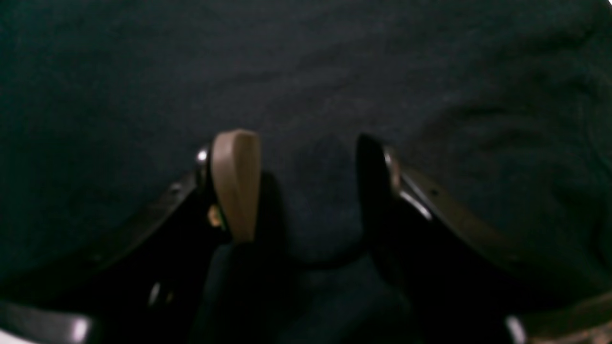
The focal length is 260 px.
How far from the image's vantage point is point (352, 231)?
10.6cm

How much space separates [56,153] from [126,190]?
5.3cm

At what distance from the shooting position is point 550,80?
131mm

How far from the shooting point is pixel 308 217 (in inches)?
4.26

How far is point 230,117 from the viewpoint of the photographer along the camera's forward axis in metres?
0.136

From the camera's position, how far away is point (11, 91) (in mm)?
142

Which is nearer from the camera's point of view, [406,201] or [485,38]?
[406,201]

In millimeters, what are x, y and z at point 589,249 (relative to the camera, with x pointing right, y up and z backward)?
(118, -32, -107)

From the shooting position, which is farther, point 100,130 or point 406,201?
point 100,130

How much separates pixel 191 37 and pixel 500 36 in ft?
0.552

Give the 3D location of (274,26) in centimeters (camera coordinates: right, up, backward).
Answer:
(-1.8, 8.3, -14.8)

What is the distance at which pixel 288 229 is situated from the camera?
0.107m

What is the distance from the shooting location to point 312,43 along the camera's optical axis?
14.4cm

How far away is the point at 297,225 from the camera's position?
107mm

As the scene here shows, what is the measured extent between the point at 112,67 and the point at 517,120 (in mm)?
214

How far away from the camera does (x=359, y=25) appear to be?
0.145 m

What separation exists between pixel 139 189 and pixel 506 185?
0.164m

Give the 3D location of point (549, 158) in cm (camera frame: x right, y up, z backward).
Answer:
(11.1, 0.6, -11.9)

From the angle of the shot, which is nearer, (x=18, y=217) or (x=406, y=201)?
(x=406, y=201)

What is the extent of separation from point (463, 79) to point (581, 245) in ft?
0.292

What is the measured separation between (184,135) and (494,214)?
0.493 ft
